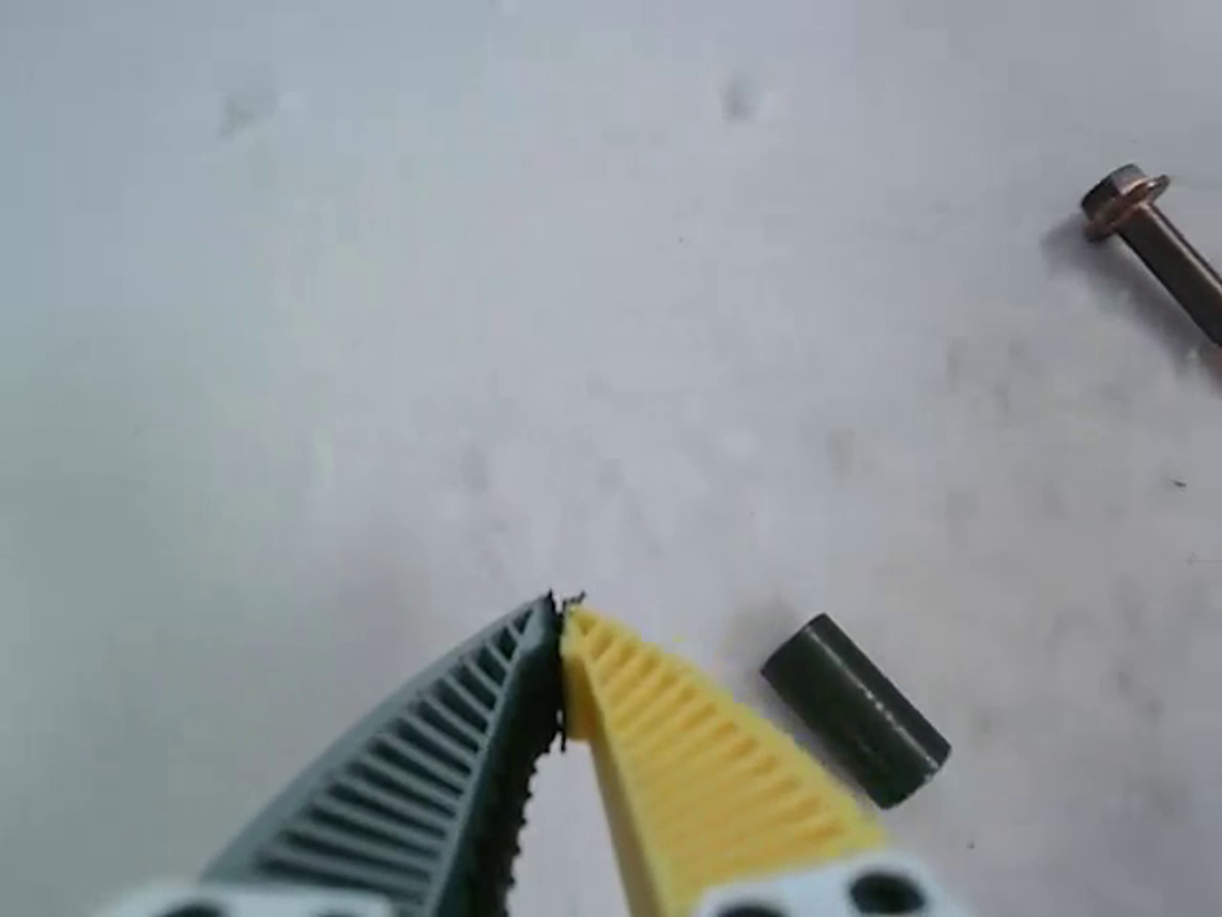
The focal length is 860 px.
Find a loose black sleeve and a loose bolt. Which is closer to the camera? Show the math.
Loose black sleeve: at (858, 709), depth ≈ 16.0 cm
Loose bolt: at (1156, 234), depth ≈ 20.2 cm
Comparison: 16.0 < 20.2
Answer: loose black sleeve
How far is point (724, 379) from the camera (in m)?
0.203
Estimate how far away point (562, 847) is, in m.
0.166
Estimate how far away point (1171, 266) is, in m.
0.201
